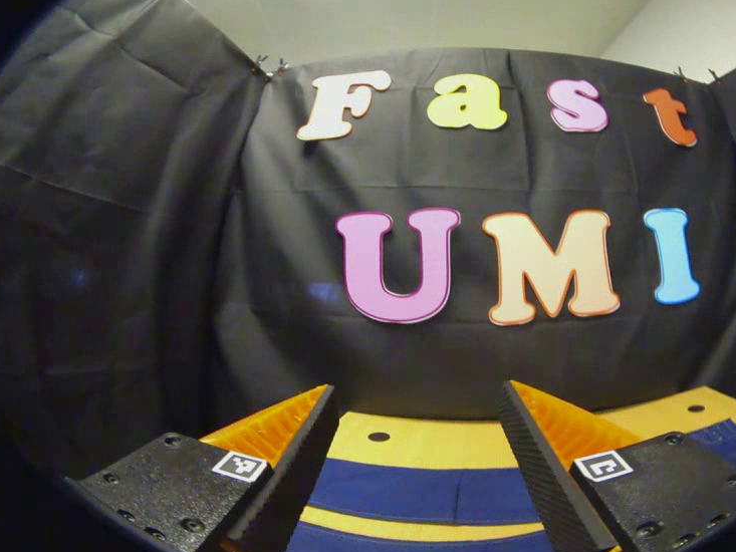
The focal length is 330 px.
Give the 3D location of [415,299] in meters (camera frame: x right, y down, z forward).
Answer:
(0.111, 0.064, 0.754)

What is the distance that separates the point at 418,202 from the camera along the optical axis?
742 mm

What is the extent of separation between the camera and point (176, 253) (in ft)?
2.403

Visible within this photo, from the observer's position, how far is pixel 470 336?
720 mm

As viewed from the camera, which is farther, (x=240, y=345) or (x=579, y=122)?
(x=240, y=345)

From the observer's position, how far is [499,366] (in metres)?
0.708

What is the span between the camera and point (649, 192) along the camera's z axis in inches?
23.34

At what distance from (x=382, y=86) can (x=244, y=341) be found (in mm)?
937

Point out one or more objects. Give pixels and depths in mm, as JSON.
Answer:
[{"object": "yellow table", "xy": [423, 440], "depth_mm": 692}, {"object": "blue jeans", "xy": [423, 492], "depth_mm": 461}]

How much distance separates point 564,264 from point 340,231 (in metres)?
0.553

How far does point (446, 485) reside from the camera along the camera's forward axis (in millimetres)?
474

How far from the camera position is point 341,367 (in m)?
0.820

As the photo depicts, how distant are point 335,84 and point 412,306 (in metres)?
0.774

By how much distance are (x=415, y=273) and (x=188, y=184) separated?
2.157 feet

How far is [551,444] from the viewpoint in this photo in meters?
0.082

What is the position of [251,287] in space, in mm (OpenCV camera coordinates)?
(-334, 41, 877)

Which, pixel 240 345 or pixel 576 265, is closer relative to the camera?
pixel 576 265
